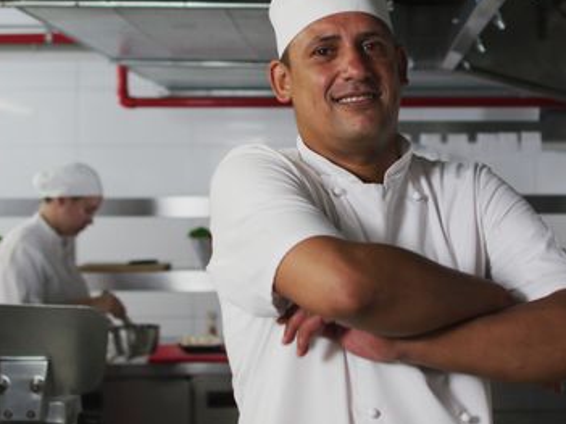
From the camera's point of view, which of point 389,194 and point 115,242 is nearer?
point 389,194

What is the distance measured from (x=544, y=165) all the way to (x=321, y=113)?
400cm

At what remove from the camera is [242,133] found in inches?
222

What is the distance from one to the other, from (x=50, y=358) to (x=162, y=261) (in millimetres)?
3255

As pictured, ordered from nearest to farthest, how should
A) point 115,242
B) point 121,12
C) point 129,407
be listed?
point 121,12 < point 129,407 < point 115,242

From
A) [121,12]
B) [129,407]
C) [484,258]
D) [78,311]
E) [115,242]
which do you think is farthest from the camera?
[115,242]

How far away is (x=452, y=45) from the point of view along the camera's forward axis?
119 inches

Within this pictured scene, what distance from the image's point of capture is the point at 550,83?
363cm

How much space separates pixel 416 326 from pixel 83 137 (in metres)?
4.76

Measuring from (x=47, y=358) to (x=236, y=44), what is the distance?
1736mm

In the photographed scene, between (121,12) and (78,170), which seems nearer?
(121,12)

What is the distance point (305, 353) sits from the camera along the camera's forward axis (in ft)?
4.15

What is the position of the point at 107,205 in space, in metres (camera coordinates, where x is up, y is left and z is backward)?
(0.04, 0.97, -5.63)

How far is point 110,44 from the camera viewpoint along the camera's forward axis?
3.90 metres

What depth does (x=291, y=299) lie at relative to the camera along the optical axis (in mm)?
1211

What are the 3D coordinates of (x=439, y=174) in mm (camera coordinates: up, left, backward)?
(54, -228, -1432)

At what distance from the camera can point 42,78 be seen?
18.9ft

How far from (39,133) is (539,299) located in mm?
4833

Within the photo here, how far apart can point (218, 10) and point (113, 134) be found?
2713 millimetres

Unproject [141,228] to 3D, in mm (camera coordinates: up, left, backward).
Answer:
(-91, 804, -5734)

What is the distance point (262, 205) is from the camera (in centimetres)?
125

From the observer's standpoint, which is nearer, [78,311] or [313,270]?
[313,270]

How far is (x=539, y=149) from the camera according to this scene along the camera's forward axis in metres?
5.03
